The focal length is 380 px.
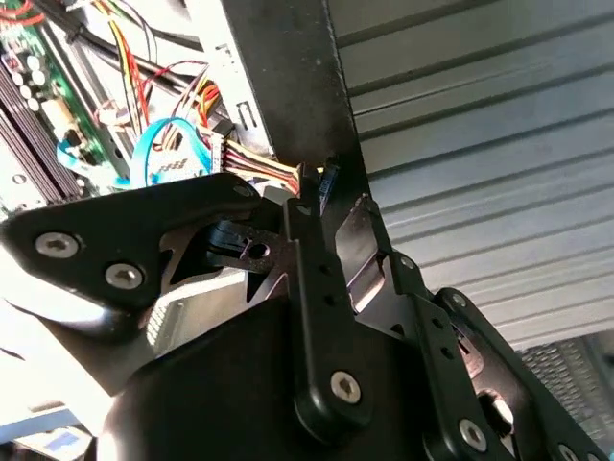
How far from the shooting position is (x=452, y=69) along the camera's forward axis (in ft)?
1.027

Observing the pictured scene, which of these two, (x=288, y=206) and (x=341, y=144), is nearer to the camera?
(x=288, y=206)

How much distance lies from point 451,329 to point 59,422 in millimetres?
259

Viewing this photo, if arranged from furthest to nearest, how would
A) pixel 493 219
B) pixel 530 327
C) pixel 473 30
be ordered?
pixel 530 327 → pixel 493 219 → pixel 473 30

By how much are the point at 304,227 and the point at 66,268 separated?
5.9cm

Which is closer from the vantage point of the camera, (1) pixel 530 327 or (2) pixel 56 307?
(2) pixel 56 307

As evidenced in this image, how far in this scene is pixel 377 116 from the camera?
1.083 ft

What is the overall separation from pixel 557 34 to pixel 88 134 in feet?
1.271

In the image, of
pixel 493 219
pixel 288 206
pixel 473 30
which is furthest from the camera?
pixel 493 219

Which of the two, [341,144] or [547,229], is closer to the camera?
[341,144]

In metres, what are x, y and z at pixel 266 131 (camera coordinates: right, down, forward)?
(-0.016, -0.040, 0.155)

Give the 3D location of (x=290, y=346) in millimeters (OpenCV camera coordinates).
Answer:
(-3, 23, 76)

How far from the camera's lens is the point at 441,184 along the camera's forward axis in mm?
368

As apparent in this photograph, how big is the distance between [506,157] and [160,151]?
30.7cm

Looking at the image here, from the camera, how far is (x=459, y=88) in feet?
1.055

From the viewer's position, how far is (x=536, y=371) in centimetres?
61.7

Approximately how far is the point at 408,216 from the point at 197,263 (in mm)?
312

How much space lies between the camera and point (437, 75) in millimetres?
315

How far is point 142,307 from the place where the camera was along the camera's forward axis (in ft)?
0.221

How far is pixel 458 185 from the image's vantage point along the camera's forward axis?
370 millimetres

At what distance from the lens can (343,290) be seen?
89 millimetres

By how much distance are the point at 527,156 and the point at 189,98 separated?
1.013 feet

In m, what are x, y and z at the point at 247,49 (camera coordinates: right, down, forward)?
(-0.021, -0.066, 0.138)
